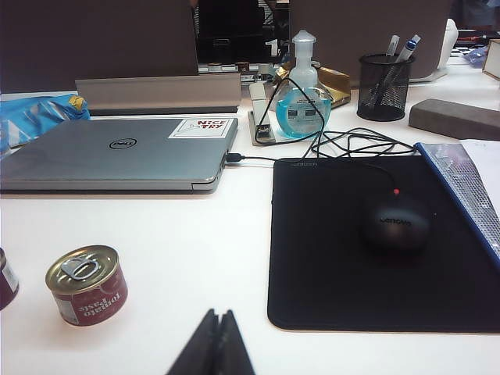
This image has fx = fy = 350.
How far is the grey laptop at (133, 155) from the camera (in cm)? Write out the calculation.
True size ≈ 31.9 cm
Opposite edges: (11, 155), (225, 155)
Apparent size = 225 - 11 = 214 px
Distance = focal length · true size / apparent size = 350 · 31.9 / 214 = 52.2 cm
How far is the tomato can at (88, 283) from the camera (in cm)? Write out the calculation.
True size ≈ 6.3 cm
Opposite edges: (73, 251), (105, 319)
Apparent size = √((105 - 73)² + (319 - 251)²) = 75 px
Distance = focal length · true size / apparent size = 350 · 6.3 / 75 = 29.4 cm
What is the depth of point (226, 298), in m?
0.292
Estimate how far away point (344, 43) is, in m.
0.727
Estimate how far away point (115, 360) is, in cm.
25.0
